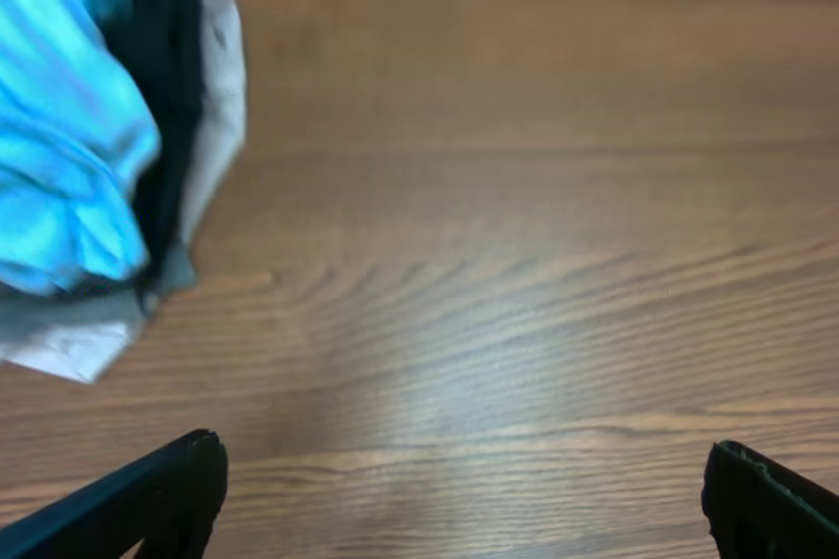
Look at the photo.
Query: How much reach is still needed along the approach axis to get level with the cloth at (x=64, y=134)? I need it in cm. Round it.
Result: 14 cm.
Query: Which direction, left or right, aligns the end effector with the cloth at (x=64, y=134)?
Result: For the cloth at (x=64, y=134), it's left.
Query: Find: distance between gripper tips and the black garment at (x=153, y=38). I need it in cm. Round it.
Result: About 29 cm from the black garment at (x=153, y=38).
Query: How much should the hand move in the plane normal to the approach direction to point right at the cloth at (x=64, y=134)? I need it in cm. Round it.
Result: The gripper should go 17 cm left and 4 cm up.
